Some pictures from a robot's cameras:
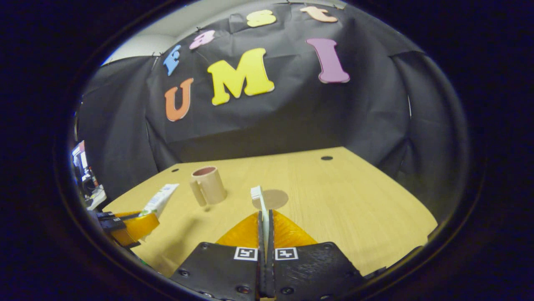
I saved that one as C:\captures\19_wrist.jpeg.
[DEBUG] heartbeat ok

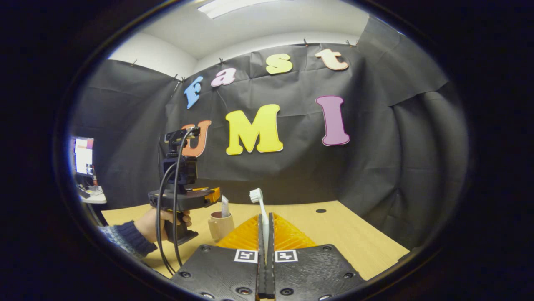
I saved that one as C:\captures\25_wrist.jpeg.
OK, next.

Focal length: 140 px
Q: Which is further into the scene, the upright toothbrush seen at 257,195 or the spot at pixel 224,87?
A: The spot at pixel 224,87.
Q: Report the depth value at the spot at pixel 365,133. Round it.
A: About 56cm.
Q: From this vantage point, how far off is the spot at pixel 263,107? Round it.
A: About 77cm.
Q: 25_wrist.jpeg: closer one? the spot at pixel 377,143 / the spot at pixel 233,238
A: The spot at pixel 233,238.
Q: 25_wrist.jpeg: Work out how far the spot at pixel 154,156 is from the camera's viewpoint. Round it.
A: About 90cm.
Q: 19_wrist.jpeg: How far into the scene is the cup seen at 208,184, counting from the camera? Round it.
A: About 31cm.
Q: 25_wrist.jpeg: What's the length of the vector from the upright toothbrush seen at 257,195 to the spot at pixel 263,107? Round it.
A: About 71cm.
